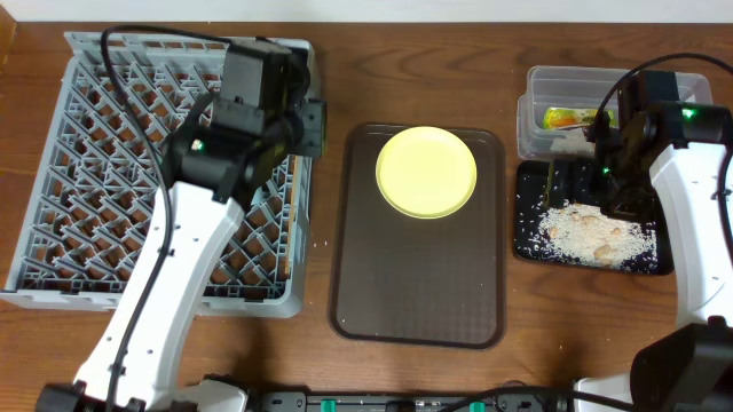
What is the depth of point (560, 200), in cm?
69.6
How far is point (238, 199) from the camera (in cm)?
45.6
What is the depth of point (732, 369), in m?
0.456
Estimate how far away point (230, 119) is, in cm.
48.8
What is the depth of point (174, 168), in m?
0.440
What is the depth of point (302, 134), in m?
0.609
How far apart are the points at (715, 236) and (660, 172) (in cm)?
8.6
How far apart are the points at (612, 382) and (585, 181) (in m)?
0.249
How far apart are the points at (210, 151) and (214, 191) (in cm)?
3.7
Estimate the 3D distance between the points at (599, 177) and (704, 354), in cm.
29.6
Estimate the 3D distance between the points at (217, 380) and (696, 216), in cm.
58.2
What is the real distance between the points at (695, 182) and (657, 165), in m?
0.045
